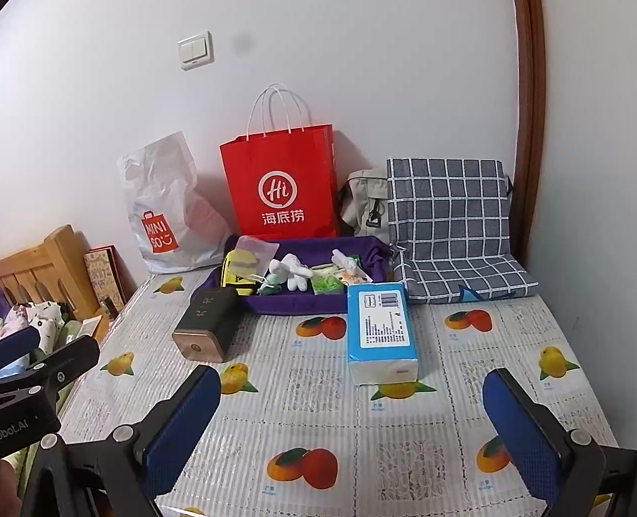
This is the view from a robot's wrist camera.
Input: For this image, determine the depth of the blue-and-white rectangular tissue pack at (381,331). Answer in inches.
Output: 15.6 in.
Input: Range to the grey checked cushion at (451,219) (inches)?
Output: I'd estimate 23.0 in.
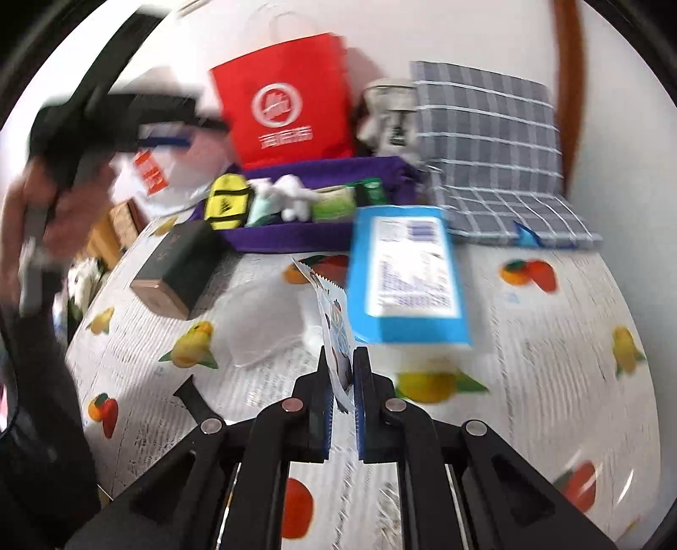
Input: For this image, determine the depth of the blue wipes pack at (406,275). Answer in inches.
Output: 7.6 in.
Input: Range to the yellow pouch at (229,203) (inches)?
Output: I'd estimate 14.4 in.
